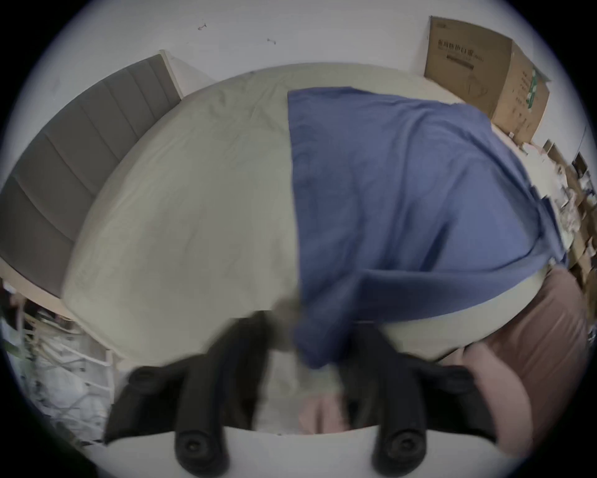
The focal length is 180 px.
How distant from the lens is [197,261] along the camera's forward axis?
14.1cm

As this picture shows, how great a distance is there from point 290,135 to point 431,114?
338mm

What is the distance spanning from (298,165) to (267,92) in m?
0.345

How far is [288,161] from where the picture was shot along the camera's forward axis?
19.0cm

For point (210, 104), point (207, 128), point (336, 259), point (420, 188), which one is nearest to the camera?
point (336, 259)

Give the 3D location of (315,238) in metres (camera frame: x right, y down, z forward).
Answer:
(0.013, -0.001, 0.140)

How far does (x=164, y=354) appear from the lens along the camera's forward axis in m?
0.102

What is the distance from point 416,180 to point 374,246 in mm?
104

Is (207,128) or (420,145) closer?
(420,145)

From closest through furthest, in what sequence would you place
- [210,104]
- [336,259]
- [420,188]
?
[336,259], [420,188], [210,104]

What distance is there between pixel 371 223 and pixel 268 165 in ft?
0.424

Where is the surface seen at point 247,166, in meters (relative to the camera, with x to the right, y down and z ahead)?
(-0.062, -0.088, 0.195)

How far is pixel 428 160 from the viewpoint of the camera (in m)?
0.174

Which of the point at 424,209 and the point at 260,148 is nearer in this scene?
the point at 424,209

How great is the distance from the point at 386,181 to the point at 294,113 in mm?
205

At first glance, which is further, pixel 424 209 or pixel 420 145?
pixel 420 145

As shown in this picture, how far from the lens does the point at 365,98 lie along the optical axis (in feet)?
0.917

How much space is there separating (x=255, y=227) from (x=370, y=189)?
11.5 cm

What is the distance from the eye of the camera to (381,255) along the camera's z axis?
12.7 cm

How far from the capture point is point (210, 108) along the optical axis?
1.186ft

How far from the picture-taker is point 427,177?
0.161 m

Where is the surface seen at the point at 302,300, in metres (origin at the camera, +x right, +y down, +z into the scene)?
(0.003, 0.043, 0.119)

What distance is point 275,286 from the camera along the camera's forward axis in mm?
126
